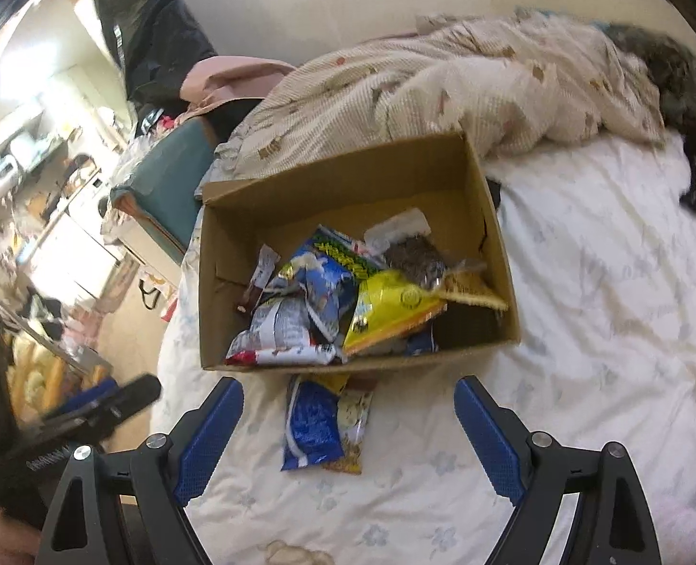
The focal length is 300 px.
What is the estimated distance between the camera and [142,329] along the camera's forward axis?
1.33m

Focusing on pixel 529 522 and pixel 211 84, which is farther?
pixel 211 84

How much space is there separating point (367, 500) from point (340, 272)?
213mm

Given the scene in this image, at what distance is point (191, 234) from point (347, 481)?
0.63 meters

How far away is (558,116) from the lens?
0.32 meters

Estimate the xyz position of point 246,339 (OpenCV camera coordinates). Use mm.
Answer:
(-101, 56, 278)

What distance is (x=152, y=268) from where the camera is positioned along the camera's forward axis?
95.9cm

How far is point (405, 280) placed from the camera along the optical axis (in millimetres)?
244

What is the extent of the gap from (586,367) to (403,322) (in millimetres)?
183

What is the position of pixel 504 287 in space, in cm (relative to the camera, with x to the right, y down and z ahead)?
(11.6, 0.3, 19.8)

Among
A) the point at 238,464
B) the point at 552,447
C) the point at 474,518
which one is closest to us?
the point at 552,447

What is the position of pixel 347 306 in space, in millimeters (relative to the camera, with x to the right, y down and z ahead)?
(-1, 23, 280)

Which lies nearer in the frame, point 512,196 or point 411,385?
point 411,385

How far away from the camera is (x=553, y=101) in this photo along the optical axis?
0.977 feet

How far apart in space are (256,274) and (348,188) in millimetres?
143

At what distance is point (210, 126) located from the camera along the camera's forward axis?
798 mm

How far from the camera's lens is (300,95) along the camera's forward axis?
60.1 cm

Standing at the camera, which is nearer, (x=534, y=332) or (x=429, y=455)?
(x=429, y=455)

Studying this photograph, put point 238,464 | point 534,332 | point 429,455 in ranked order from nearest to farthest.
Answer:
point 429,455
point 534,332
point 238,464

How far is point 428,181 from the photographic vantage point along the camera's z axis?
0.973ft

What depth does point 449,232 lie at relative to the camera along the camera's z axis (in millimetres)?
306

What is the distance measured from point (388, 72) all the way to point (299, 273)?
0.49 m

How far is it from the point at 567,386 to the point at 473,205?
7.75 inches
